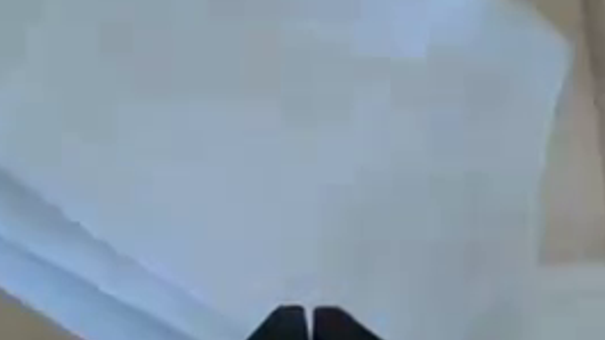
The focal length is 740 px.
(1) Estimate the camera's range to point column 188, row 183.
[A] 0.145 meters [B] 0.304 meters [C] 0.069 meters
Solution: [A]
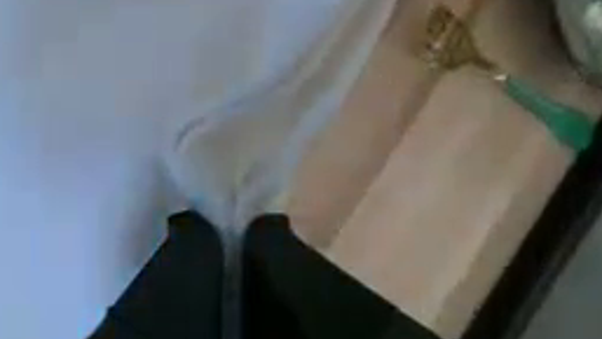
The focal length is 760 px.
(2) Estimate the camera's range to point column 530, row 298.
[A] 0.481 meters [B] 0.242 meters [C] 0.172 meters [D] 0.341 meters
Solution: [A]
